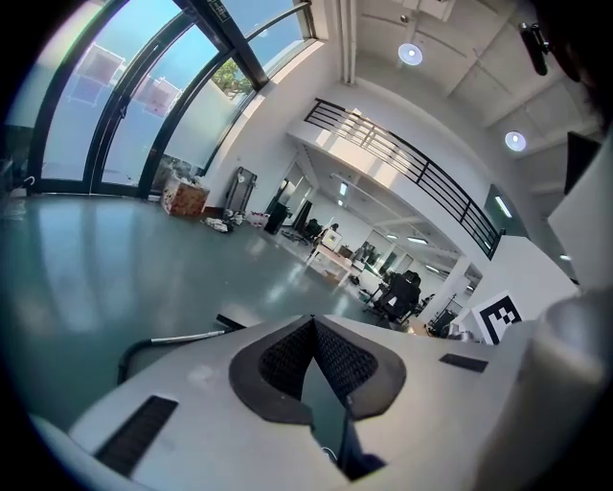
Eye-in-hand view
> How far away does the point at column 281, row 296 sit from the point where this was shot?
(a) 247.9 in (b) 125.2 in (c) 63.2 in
c
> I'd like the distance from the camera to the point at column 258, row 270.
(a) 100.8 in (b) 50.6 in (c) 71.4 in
c
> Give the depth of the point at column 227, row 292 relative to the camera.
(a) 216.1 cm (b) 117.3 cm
b
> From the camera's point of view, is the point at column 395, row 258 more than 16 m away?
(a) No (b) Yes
a
